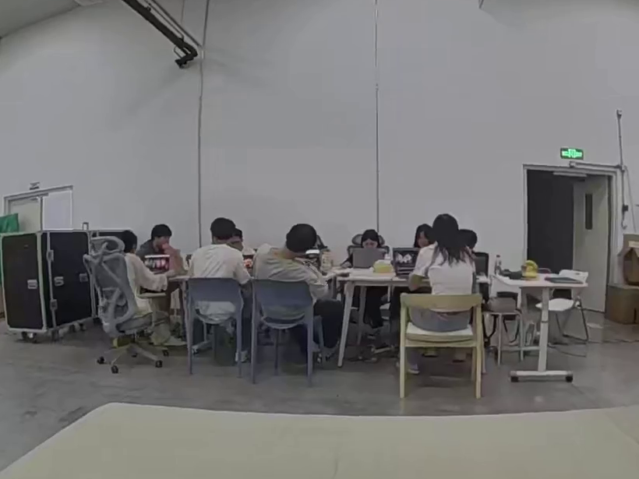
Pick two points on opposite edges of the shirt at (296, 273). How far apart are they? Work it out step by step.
True size: about 55.7 cm
Endpoints: (255, 257), (328, 285)
Apparent size = sqrt((328 - 255)^2 + (285 - 257)^2) = 78 px
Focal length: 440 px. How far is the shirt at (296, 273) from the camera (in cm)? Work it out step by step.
Depth = focal length * true size / apparent size = 440 * 55.7 / 78 = 314.2 cm
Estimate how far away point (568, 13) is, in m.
5.46
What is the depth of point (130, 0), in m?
3.69
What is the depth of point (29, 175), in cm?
598.0
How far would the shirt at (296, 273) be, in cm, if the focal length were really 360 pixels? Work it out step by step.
Depth = focal length * true size / apparent size = 360 * 55.7 / 78 = 257.1 cm
